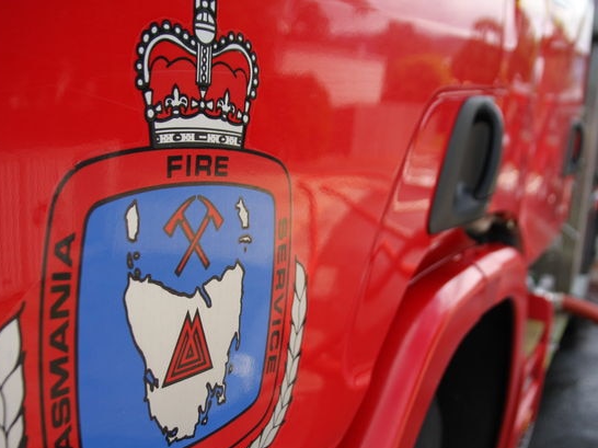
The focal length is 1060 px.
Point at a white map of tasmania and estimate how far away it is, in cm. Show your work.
Pixel: (164, 337)
Edges: (134, 204), (182, 438)
Size in the image = sqrt((182 - 134)^2 + (438 - 204)^2) = 239 px
Actual size ≈ 18.0 cm
Depth = focal length * actual size / size in the image = 1060 * 18.0 / 239 = 79.8 cm
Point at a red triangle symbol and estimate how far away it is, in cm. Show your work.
Pixel: (188, 352)
Edges: (179, 381), (198, 310)
Size in the image = sqrt((198 - 179)^2 + (381 - 310)^2) = 73 px
Actual size ≈ 5.6 cm
Depth = focal length * actual size / size in the image = 1060 * 5.6 / 73 = 81.3 cm
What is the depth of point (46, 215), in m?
0.686
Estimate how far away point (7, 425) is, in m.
0.685
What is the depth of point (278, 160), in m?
0.852
